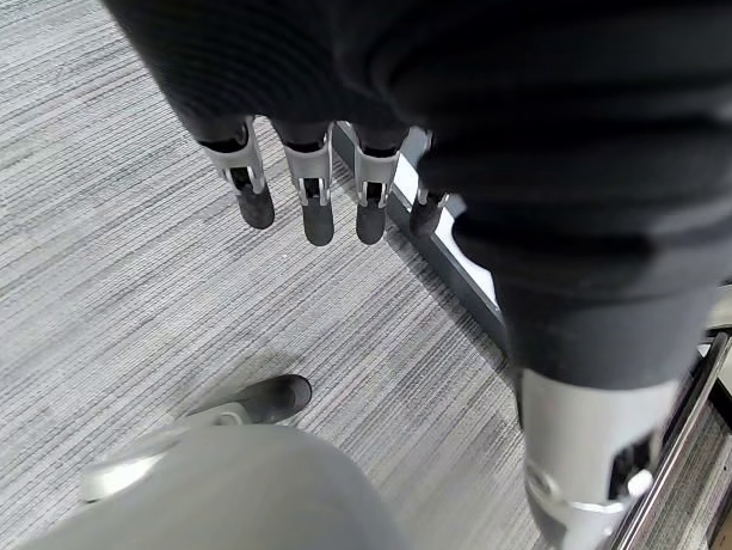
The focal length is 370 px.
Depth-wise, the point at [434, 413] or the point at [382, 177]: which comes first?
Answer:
Should be the point at [382, 177].
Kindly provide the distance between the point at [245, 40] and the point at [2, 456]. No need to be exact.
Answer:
Close to 24 inches.
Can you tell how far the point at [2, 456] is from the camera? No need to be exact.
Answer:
About 17 inches.
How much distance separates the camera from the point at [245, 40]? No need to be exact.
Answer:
3 inches from the camera.
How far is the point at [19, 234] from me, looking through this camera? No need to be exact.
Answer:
The camera is 20 inches from the point at [19, 234].
